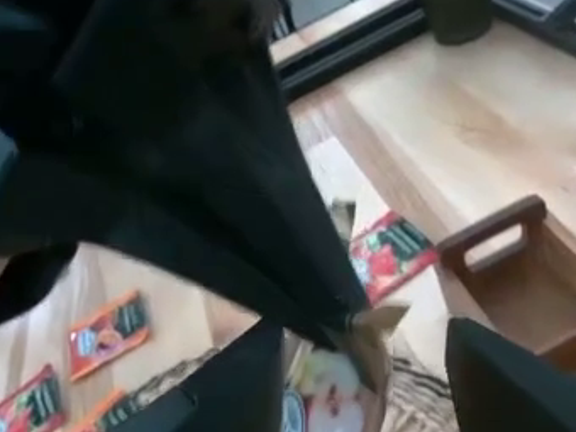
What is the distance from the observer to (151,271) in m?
0.51

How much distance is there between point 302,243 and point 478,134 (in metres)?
0.41

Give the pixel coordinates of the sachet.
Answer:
[326,417]

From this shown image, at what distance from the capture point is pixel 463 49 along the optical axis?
0.58 m

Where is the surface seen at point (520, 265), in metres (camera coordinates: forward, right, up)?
(0.336, 0.146, -0.031)

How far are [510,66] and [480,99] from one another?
51 millimetres

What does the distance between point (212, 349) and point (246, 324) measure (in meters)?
0.03

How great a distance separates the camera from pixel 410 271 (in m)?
0.39

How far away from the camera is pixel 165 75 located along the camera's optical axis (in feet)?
0.32

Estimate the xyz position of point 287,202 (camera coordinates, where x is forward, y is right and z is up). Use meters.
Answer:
(0.108, 0.000, 0.003)

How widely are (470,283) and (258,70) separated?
25.3 cm

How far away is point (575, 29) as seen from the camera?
1.658 feet

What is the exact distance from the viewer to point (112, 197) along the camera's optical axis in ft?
0.35

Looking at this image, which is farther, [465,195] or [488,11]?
[488,11]

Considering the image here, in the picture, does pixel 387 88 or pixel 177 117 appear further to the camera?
pixel 387 88

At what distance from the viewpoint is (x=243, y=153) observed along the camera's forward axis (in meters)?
0.11

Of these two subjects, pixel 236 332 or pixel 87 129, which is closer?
pixel 87 129

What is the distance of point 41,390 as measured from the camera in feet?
1.49
